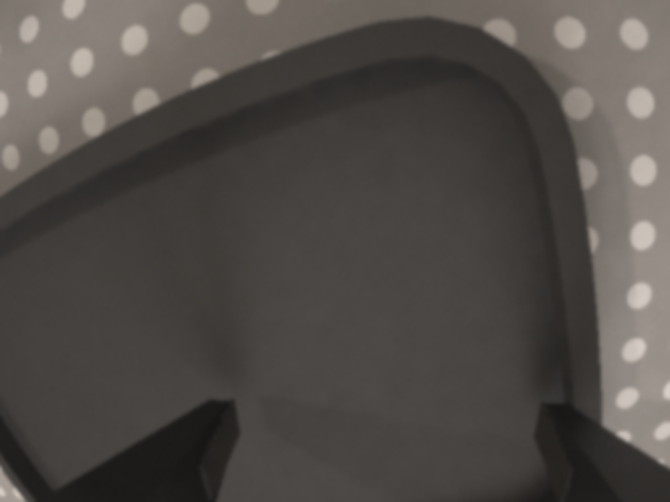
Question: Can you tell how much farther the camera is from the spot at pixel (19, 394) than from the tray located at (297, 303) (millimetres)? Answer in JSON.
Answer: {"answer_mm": 22}

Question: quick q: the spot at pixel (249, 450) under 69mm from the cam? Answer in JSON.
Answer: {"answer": false}

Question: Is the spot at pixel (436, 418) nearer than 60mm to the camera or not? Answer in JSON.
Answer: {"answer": false}

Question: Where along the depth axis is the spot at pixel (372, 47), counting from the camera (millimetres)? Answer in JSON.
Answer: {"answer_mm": 75}

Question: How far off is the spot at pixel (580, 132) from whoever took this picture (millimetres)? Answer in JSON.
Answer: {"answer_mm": 85}

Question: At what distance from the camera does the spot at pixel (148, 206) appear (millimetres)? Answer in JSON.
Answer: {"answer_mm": 98}

